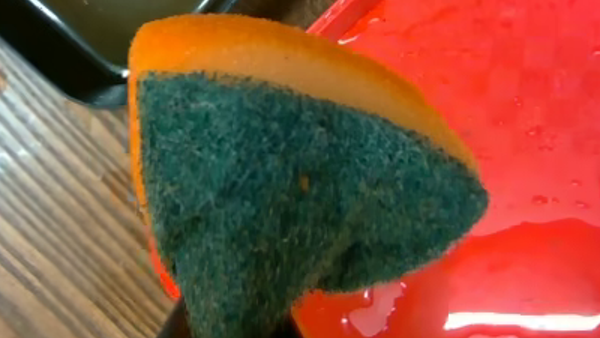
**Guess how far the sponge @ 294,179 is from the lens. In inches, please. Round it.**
Around 3 in

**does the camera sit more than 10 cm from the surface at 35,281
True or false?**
True

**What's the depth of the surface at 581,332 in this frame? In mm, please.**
Around 243 mm

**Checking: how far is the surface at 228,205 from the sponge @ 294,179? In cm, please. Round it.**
Around 1 cm

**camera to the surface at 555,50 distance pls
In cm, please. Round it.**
Around 20 cm

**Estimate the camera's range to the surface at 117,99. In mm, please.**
Around 171 mm

